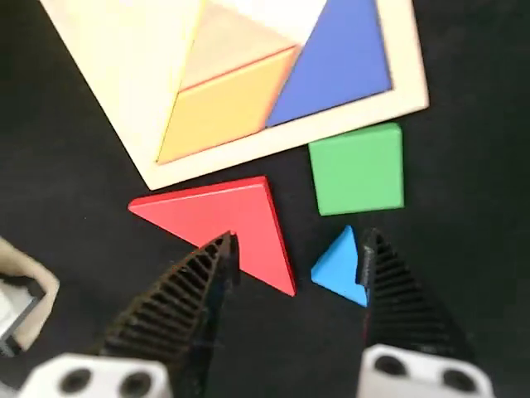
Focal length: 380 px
**Question:** Hey, could you tell me where the green square sits relative to the gripper camera? Give me x, y, z in cm, with the axes defined as x forward, y left, z up.
**Answer:** 16.8, -4.4, 1.3

